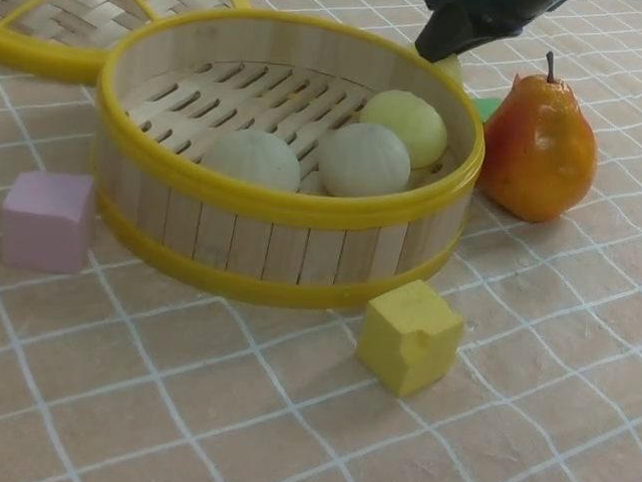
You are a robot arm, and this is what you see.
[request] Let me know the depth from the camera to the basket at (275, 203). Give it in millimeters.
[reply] 424 mm
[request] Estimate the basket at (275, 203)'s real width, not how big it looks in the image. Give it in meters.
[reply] 0.192 m
